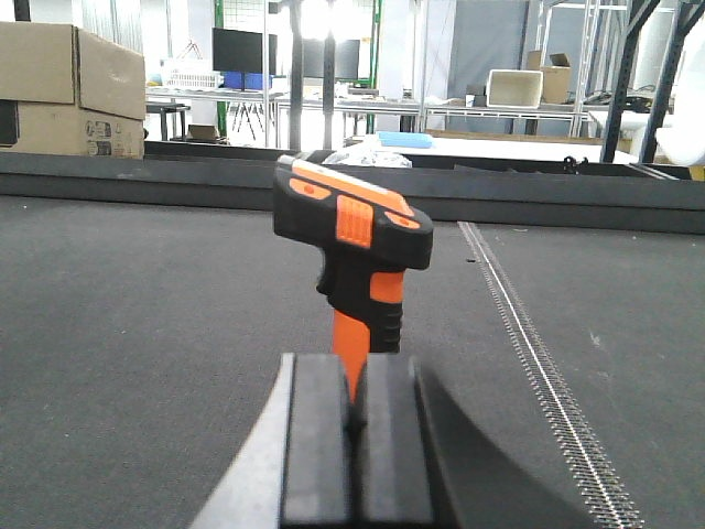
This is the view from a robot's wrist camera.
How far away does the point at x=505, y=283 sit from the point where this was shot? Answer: 67 centimetres
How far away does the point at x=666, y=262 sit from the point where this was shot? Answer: 77 centimetres
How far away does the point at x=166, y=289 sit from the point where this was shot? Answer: 61 centimetres
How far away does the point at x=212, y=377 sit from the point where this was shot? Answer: 44 centimetres
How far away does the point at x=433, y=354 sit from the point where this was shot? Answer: 50 centimetres
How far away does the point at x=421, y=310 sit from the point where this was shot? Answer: 59 centimetres
